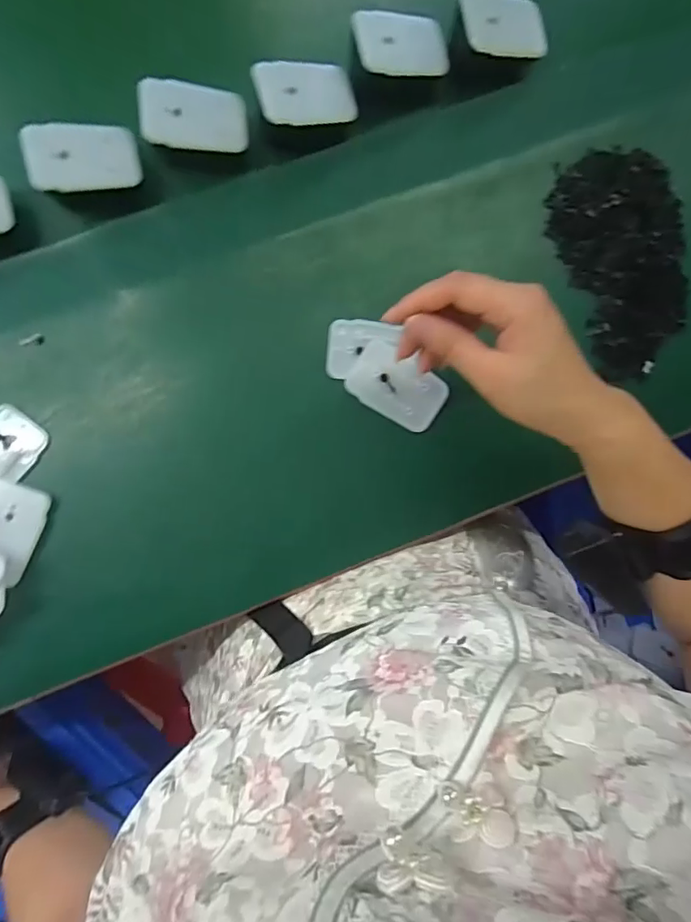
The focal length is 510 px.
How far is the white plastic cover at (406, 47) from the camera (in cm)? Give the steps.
Edge pixels: (355, 42), (445, 42)
Physical size: about 6.4 cm
Size in the image = 445 - 355 = 90 px
Distance = focal length * physical size / size in the image = 510 * 6.4 / 90 = 36.3 cm
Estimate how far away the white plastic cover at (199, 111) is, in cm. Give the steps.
Edge pixels: (138, 111), (247, 121)
Physical size: about 7.5 cm
Size in the image = sqrt((247 - 138)^2 + (121 - 111)^2) = 109 px
Distance = focal length * physical size / size in the image = 510 * 7.5 / 109 = 35.1 cm
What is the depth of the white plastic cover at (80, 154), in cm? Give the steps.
Edge pixels: (23, 160), (138, 152)
Physical size: about 7.9 cm
Size in the image = sqrt((138 - 23)^2 + (160 - 152)^2) = 115 px
Distance = focal length * physical size / size in the image = 510 * 7.9 / 115 = 35.0 cm
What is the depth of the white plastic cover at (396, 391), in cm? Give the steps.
Edge pixels: (355, 360), (440, 411)
Physical size: about 7.3 cm
Size in the image = sqrt((440 - 355)^2 + (411 - 360)^2) = 99 px
Distance = focal length * physical size / size in the image = 510 * 7.3 / 99 = 37.6 cm
